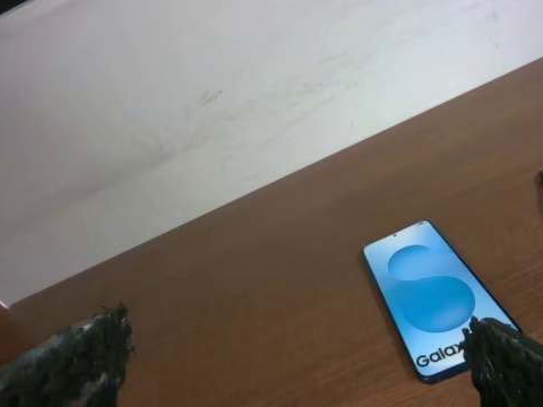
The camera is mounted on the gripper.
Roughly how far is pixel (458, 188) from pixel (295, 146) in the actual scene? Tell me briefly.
The straight-line distance between pixel (458, 188) and pixel (295, 146) is 29.0 centimeters.

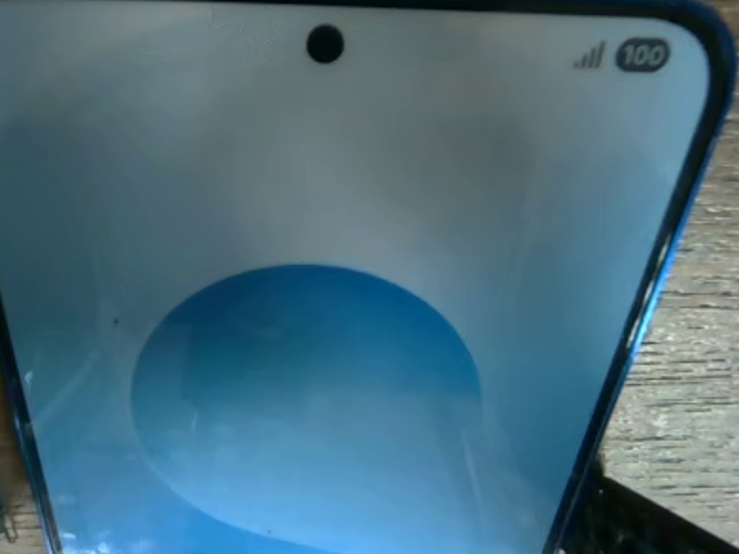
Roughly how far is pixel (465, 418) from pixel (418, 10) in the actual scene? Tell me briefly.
The straight-line distance between pixel (465, 418) and pixel (418, 10) is 5.0 centimeters.

